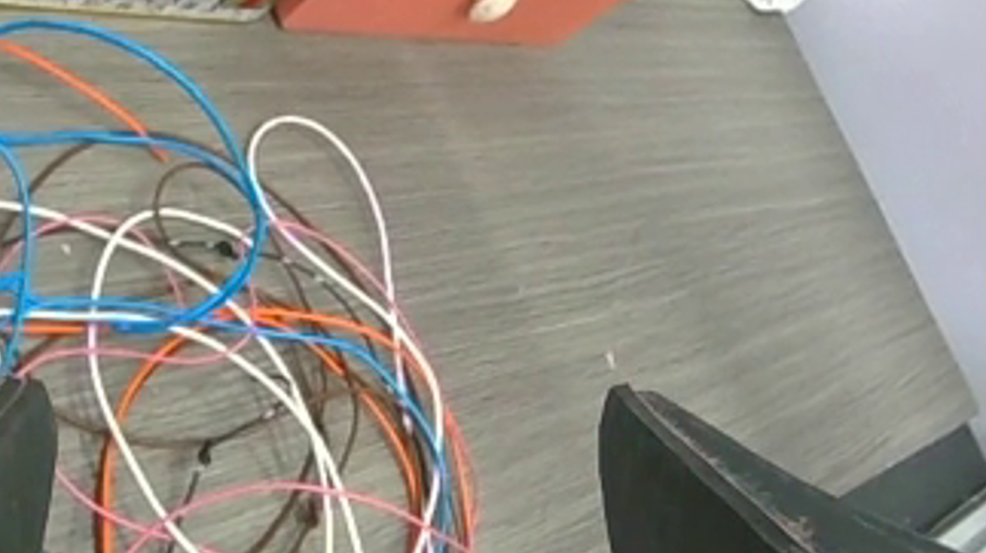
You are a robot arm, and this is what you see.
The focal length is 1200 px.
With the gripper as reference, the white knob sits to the right.
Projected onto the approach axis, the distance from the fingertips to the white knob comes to 32.2 centimeters.
